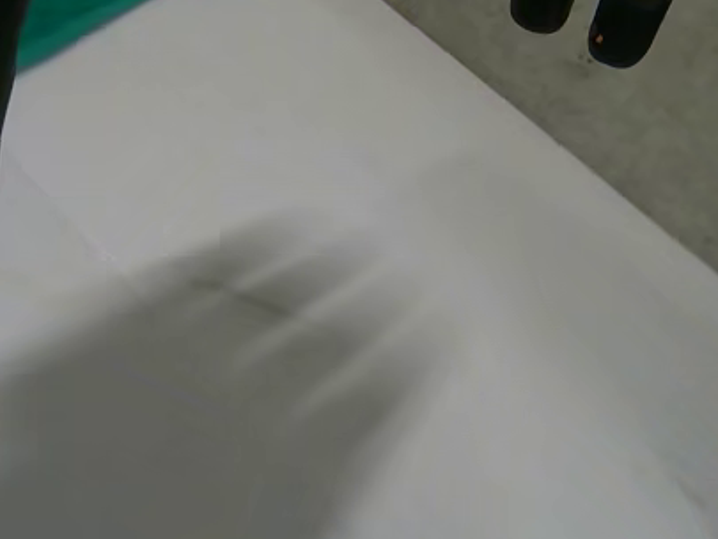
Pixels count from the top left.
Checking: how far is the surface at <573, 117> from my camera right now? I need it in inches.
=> Looks like 26.3 in.
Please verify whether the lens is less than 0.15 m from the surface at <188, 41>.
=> No
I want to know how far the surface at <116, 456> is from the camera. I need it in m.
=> The surface at <116, 456> sits about 0.175 m away.
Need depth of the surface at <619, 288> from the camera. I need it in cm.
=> Looks like 45.9 cm.
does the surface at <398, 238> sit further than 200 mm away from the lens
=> Yes
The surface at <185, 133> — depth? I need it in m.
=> Estimated at 0.297 m.
